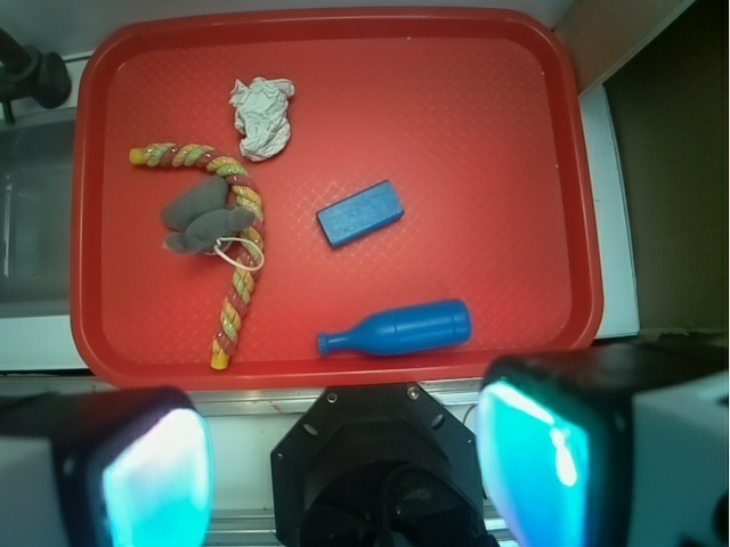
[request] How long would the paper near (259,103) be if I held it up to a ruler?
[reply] 6.5 cm
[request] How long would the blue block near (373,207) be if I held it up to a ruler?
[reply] 6.0 cm
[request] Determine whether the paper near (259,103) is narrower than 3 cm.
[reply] no
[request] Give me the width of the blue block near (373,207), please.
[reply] 3.0 cm
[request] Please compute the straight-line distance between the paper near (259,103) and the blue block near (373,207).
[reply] 12.0 cm
